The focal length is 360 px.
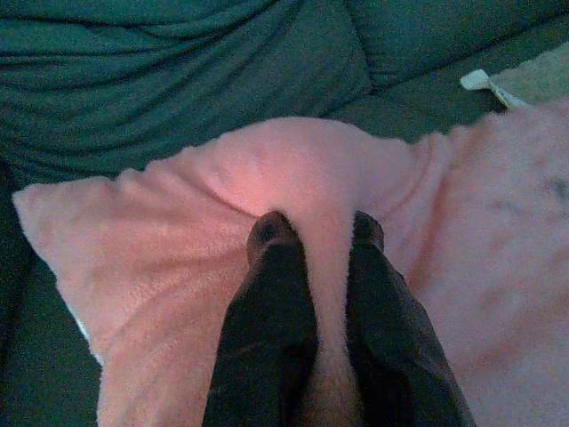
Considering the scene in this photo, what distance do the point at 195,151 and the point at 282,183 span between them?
0.052m

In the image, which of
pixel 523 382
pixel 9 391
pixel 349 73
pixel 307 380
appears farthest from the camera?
pixel 349 73

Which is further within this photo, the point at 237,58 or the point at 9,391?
the point at 237,58

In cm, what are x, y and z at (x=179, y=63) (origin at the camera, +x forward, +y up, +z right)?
(40.6, 17.1, -12.3)

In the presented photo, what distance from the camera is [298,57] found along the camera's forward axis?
0.471 metres

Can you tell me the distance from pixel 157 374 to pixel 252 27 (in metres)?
0.435

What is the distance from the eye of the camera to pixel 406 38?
533 mm

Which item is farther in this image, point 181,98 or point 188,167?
point 181,98

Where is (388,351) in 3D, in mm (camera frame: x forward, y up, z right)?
(55, -21, 15)

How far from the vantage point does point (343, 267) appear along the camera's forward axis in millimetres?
68

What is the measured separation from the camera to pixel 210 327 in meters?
0.093

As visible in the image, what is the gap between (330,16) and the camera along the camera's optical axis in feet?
1.597

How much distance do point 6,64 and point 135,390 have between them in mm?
412

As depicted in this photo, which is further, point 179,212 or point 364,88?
point 364,88

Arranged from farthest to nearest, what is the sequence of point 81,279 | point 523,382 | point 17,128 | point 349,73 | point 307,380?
1. point 349,73
2. point 17,128
3. point 81,279
4. point 523,382
5. point 307,380

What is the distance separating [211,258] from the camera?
108mm

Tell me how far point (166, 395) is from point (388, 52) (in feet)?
1.863

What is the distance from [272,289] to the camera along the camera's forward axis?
0.063 metres

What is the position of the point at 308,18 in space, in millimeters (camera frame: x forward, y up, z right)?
(470, 258, 27)

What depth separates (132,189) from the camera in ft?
0.433

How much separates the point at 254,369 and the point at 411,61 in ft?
1.934

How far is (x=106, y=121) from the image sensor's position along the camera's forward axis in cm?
39.6

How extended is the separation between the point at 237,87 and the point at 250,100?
0.021 metres
